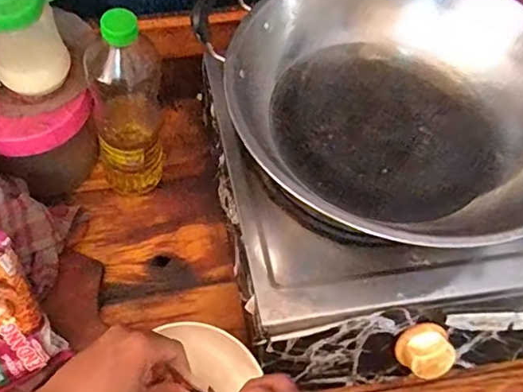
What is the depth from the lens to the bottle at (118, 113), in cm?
53.9
